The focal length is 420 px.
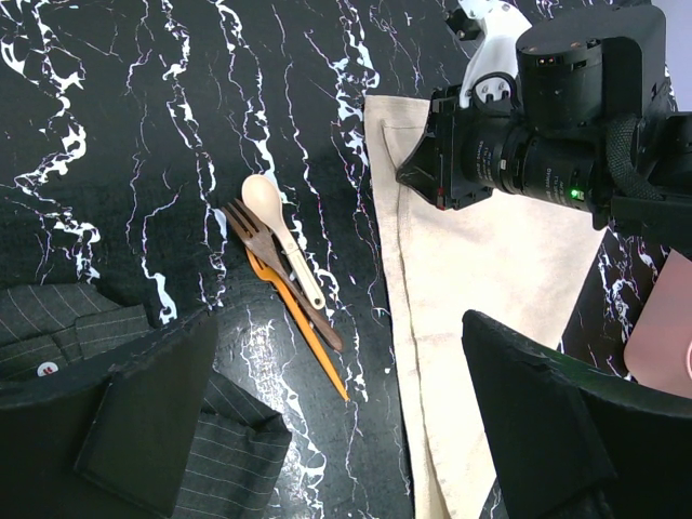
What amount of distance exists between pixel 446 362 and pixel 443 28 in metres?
0.39

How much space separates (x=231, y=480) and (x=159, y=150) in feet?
0.89

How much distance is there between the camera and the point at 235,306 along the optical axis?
1.191 ft

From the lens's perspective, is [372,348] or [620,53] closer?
[620,53]

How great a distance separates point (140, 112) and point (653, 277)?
2.242 ft

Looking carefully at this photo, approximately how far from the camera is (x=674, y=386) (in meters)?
0.51

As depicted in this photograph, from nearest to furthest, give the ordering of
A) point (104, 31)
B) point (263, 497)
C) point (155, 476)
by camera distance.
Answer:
1. point (155, 476)
2. point (263, 497)
3. point (104, 31)

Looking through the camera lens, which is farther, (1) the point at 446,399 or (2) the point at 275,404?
(1) the point at 446,399

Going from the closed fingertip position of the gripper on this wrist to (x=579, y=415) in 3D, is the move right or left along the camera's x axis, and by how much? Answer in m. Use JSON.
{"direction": "right", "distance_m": 0.045}

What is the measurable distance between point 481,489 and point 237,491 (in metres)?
0.27

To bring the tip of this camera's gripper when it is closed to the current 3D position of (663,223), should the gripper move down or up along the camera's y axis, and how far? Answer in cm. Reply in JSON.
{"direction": "up", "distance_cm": 4.2}

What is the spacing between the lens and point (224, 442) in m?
0.32

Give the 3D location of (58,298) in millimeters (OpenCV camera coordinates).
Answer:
(-195, 24, 283)

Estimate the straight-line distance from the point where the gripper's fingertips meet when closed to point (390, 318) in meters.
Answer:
0.28

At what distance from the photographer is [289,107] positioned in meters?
0.41

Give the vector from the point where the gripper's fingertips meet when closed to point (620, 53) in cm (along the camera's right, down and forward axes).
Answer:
(14.0, -12.6, 6.3)

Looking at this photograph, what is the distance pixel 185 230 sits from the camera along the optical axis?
0.35 metres

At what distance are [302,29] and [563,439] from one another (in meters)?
0.44

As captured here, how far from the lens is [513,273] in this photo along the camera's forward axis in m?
0.49

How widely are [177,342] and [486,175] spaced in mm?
274

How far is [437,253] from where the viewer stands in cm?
45.2

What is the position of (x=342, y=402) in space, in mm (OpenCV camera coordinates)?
(-5, 129, 391)

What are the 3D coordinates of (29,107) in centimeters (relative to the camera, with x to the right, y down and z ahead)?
(-24.3, -11.9, 31.9)

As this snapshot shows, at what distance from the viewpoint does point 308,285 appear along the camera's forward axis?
388mm

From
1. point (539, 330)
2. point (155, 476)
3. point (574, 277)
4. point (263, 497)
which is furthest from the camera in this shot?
point (574, 277)

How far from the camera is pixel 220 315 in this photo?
1.172ft

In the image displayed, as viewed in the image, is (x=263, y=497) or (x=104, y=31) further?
(x=104, y=31)
